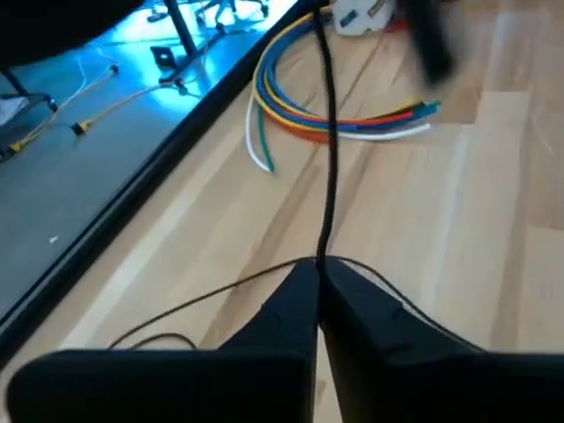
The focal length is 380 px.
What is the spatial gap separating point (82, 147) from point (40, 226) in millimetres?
673

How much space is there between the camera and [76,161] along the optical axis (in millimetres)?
2234

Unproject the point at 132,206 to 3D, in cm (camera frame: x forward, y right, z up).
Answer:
(35.9, -14.3, 0.5)

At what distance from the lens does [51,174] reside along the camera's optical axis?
87.00 inches

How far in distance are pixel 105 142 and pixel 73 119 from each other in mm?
586

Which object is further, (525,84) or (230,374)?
(525,84)

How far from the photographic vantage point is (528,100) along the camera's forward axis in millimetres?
333

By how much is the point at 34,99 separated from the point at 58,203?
4.505 ft

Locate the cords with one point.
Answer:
(331,132)

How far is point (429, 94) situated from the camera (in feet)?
1.223

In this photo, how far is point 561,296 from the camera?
0.695 feet

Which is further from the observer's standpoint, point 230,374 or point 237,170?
point 237,170

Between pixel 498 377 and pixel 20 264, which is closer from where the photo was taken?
pixel 498 377

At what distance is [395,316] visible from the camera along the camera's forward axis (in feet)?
0.226

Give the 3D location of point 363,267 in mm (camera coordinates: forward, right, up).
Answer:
(257, 55, -38)

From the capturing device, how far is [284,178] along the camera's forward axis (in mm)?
344

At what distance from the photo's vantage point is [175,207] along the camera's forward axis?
353 mm

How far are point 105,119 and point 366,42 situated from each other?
2.466 metres
